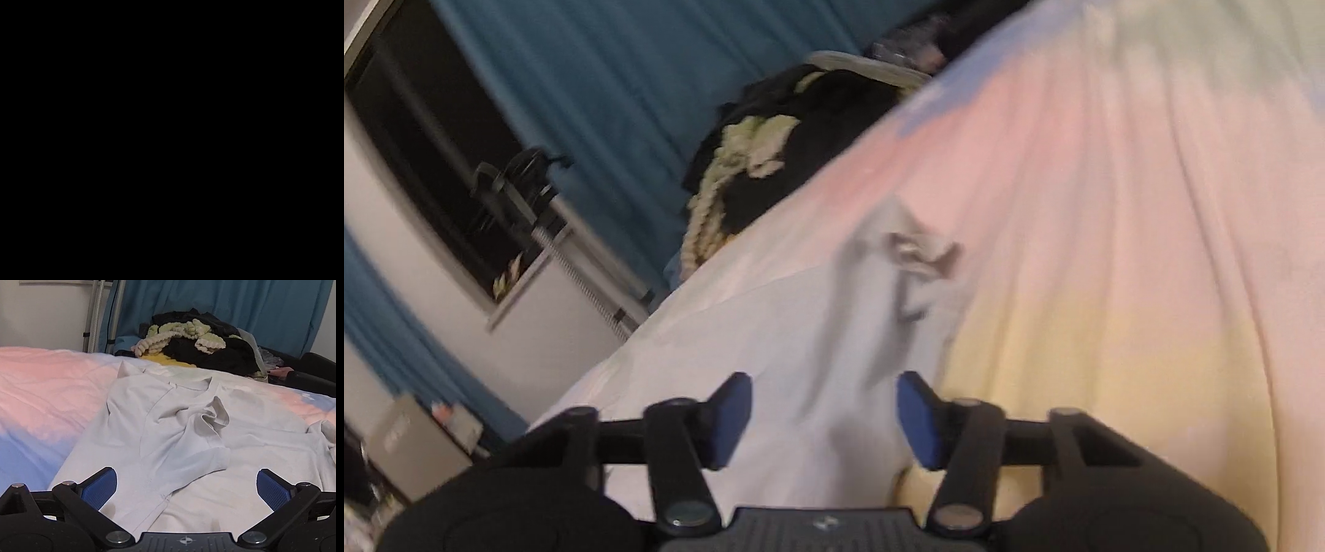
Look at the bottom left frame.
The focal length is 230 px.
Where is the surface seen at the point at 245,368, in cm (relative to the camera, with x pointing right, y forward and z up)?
(43.3, 121.8, 26.6)

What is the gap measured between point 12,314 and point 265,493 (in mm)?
1826

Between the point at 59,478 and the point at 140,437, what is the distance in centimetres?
13.3

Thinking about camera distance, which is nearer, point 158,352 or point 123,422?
point 123,422

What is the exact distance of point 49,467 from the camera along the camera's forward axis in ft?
0.773

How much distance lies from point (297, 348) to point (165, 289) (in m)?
1.232

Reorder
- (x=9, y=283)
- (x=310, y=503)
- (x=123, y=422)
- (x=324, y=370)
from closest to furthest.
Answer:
(x=310, y=503) < (x=123, y=422) < (x=9, y=283) < (x=324, y=370)

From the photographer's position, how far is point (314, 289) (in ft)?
4.714

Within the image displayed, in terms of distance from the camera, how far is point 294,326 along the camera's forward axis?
5.322ft

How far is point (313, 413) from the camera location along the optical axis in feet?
1.859

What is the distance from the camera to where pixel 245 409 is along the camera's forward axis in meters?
0.476

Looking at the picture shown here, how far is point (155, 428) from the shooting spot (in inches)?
13.61

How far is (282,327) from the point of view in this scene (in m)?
1.617

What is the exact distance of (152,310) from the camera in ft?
4.729

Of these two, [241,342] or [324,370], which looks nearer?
[241,342]

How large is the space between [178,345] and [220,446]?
0.998 meters

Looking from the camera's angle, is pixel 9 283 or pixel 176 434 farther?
pixel 9 283

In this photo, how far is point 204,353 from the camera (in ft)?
3.874

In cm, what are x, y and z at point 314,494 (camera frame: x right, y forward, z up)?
(5.9, 7.6, -3.3)

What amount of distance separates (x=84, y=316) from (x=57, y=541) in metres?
1.600

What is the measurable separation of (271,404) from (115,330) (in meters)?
0.962

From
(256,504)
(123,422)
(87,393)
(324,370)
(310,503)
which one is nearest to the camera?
(310,503)

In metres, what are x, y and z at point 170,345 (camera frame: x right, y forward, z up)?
(0.013, 1.252, 0.393)
